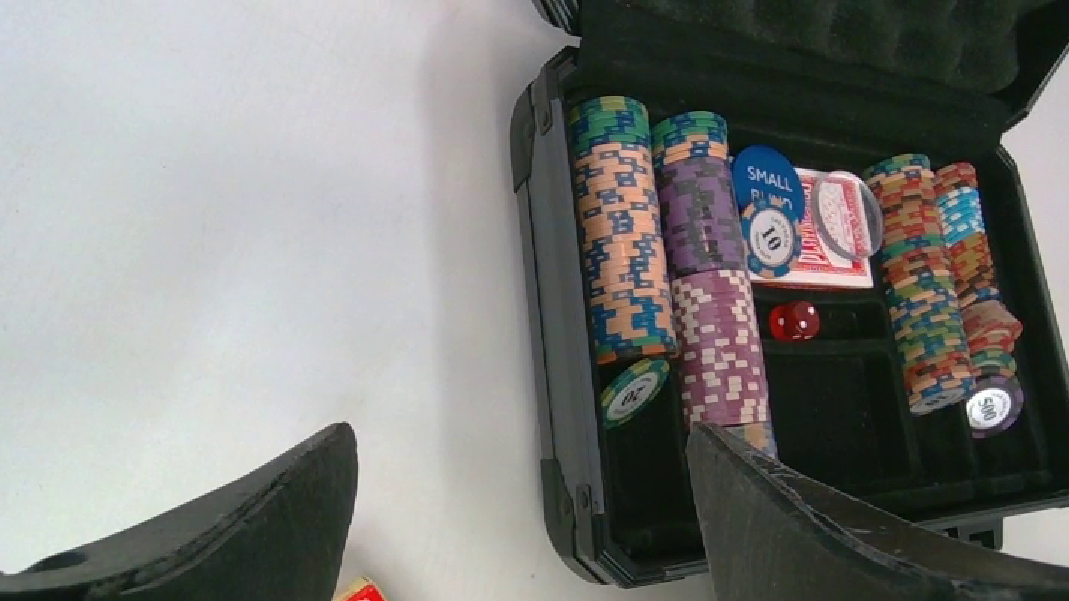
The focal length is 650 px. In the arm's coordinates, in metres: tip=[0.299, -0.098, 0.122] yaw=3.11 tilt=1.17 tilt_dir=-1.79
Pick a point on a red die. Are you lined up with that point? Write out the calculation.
Red die: pixel (793, 318)
Where the gripper would land if lowered vertically: (400, 474)
Gap right in the image ≈ 0.188 m
Gap up in the image ≈ 0.081 m
Image right, in the arm's axes = (cos(yaw), sin(yaw)) = (cos(3.11), sin(3.11)) = (-1.000, 0.032)
Image up, in the arm's axes = (-sin(yaw), cos(yaw)) = (-0.032, -1.000)
Move = gap right × image right + gap up × image up = 0.188 × (-1.000, 0.032) + 0.081 × (-0.032, -1.000) = (-0.191, -0.075) m
New position = tip + move = (0.299, -0.098) + (-0.191, -0.075) = (0.108, -0.173) m
Distance to move = √((-0.191)² + (-0.075)²) = 0.205 m
Lined up (within 0.02 m)? 0.205 ≥ 0.02, so no
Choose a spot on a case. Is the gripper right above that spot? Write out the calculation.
Case: pixel (841, 81)
Where the gripper would land if lowered vertically: (400, 474)
Gap right in the image ≈ 0.194 m
Gap up in the image ≈ 0.193 m
Image right, in the arm's axes = (cos(yaw), sin(yaw)) = (cos(3.11), sin(3.11)) = (-1.000, 0.032)
Image up, in the arm's axes = (-sin(yaw), cos(yaw)) = (-0.032, -1.000)
Move = gap right × image right + gap up × image up = 0.194 × (-1.000, 0.032) + 0.193 × (-0.032, -1.000) = (-0.200, -0.187) m
New position = tip + move = (0.299, -0.098) + (-0.200, -0.187) = (0.099, -0.285) m
Distance to move = √((-0.200)² + (-0.187)²) = 0.274 m
Lined up (within 0.02 m)? 0.274 ≥ 0.02, so no
